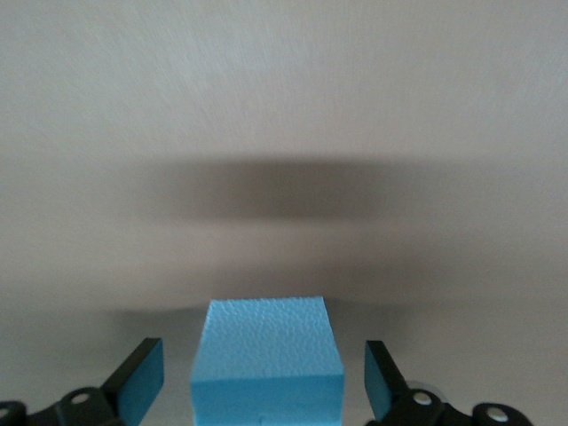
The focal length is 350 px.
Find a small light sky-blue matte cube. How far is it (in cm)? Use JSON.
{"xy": [268, 358], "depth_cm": 13.2}
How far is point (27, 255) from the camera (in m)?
0.163
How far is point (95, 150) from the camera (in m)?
0.152
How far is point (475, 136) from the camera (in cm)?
16.2
